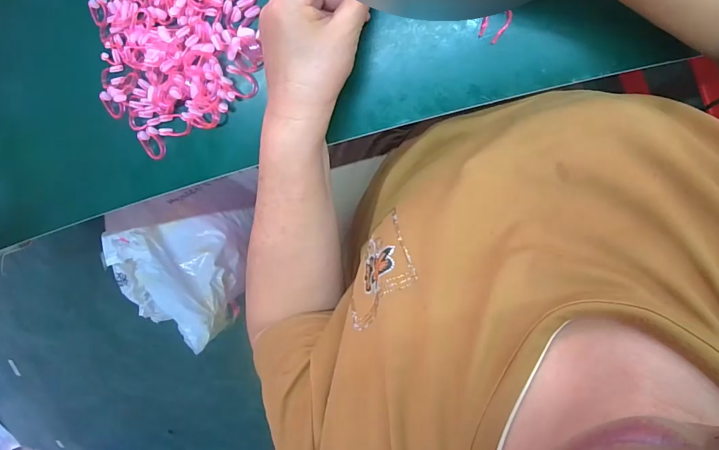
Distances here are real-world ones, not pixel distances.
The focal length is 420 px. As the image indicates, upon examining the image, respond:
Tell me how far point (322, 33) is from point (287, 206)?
135mm

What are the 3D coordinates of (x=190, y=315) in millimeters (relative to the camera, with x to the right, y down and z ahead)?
(-335, 186, 767)

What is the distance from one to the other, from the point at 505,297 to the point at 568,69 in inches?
8.87

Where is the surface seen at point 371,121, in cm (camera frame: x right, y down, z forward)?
(1.0, -8.9, 34.8)

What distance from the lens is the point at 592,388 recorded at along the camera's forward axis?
0.500 feet

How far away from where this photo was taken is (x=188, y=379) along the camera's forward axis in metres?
1.58

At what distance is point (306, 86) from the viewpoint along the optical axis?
27.8cm

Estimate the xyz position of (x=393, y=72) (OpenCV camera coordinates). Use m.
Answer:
(0.028, -0.128, 0.333)

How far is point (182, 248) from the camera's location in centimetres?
83.8

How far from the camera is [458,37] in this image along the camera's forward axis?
31.6 centimetres

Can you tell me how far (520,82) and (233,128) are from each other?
0.26 m

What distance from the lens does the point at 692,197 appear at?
15.5cm

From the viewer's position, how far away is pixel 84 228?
1.41 meters

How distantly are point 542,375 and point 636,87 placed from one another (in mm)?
968

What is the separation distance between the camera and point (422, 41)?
0.32 m

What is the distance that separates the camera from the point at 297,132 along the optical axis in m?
0.30
